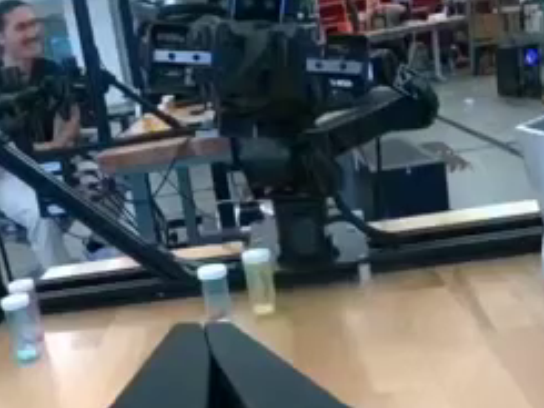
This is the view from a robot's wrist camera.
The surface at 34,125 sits 2.29 m from the camera.
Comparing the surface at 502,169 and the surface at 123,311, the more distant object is the surface at 502,169.
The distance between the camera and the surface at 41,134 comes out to 2.33 m.
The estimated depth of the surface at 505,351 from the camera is 0.57 m.
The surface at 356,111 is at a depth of 0.85 m.
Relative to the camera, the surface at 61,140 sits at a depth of 2.43 m.
